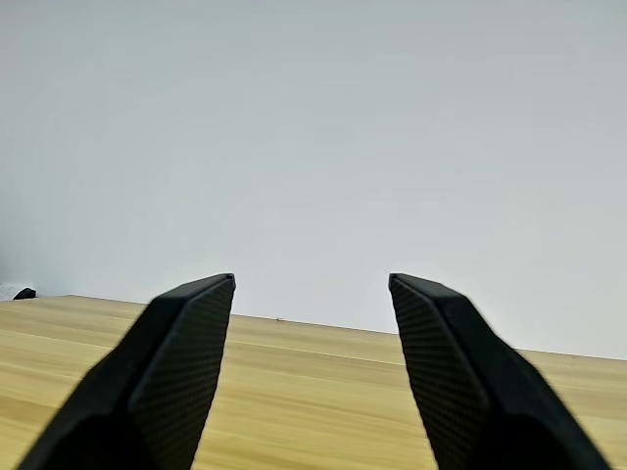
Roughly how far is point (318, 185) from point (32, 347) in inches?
23.82

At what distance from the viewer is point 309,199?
27.52 inches

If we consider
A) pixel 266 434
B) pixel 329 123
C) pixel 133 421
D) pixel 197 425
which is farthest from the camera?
pixel 329 123

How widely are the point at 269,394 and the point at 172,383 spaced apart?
35.9 cm

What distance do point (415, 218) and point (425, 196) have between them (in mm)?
53

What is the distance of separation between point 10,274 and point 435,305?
1.221 metres

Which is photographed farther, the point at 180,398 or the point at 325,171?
the point at 325,171

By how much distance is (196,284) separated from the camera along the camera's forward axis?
0.282 feet

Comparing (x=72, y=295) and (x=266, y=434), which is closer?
(x=266, y=434)

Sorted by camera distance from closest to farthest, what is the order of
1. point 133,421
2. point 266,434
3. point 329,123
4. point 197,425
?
point 133,421, point 197,425, point 266,434, point 329,123

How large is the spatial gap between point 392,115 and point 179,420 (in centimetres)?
70.7

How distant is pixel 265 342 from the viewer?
0.588 meters

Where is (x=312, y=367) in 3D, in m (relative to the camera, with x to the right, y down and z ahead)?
(-0.004, 0.182, 0.481)

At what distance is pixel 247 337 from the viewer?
60.9 centimetres

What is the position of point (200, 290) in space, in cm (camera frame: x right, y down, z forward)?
(-3.0, 0.9, 7.8)

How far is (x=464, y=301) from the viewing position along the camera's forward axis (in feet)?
0.229

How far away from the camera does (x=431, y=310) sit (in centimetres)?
7.0

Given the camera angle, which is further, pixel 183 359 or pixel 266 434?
pixel 266 434

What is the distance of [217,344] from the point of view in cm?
9.2

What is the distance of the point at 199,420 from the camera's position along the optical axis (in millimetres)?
78

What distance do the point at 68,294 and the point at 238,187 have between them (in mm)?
604

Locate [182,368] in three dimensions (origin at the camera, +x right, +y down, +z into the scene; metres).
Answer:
(-0.030, 0.026, 0.067)

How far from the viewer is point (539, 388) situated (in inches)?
2.10
